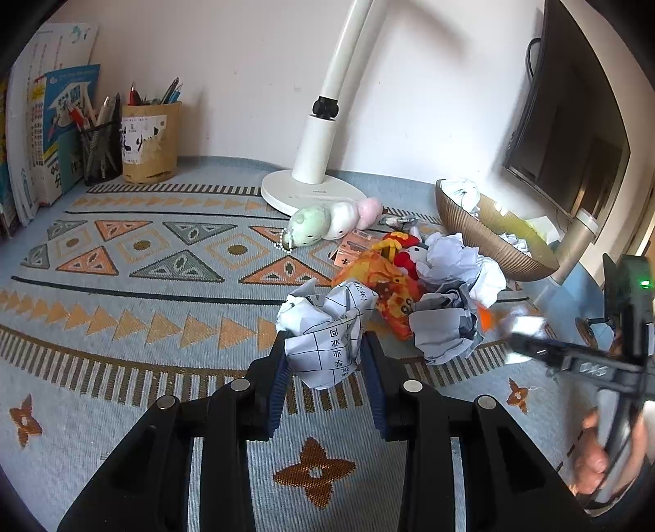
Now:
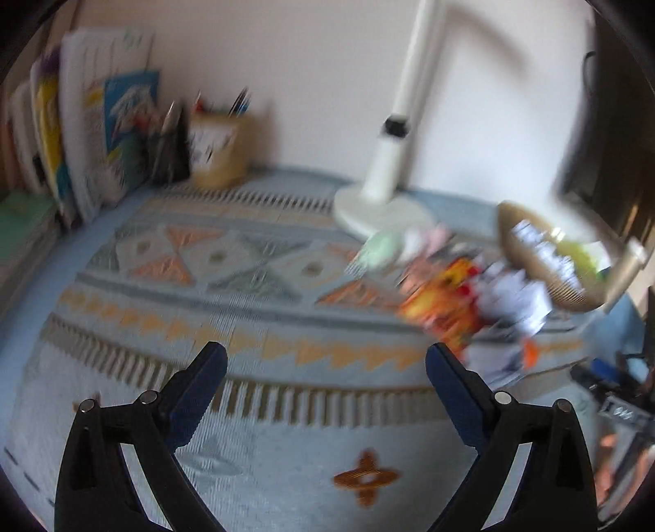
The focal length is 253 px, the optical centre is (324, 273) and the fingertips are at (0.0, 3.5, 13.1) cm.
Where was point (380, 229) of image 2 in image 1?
[308, 205]
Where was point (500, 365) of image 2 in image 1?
[451, 333]
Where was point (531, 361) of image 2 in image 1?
[485, 327]
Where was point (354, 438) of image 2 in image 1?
[292, 428]
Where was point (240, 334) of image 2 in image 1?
[161, 320]
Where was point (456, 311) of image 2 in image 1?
[393, 281]
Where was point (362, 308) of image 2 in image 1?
[290, 285]
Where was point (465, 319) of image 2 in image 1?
[403, 289]
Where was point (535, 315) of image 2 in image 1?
[484, 282]
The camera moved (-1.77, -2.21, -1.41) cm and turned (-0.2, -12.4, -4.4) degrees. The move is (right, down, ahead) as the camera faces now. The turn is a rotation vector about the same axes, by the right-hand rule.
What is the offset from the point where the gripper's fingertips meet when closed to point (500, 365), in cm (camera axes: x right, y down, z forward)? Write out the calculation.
Match in image 1: (451, 333)
Lens distortion: too large to triangulate
Estimated depth ≈ 15.0 cm
Right of the camera ≈ 13.6 cm
Down from the camera ≈ 7.1 cm
From the fingertips = (right, down, depth) − fingertips = (13.6, 7.1, 15.0) − (0.0, 3.5, 13.1) = (13.6, 3.6, 1.9) cm
Between the fingers? no
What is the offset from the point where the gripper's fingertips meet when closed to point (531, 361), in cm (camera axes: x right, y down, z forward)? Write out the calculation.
Match in image 1: (485, 327)
Lens distortion: too large to triangulate
Estimated depth ≈ 16.8 cm
Right of the camera ≈ 19.7 cm
Down from the camera ≈ 8.3 cm
From the fingertips = (right, down, depth) − fingertips = (19.7, 8.3, 16.8) − (0.0, 3.5, 13.1) = (19.7, 4.8, 3.7) cm
Between the fingers? no
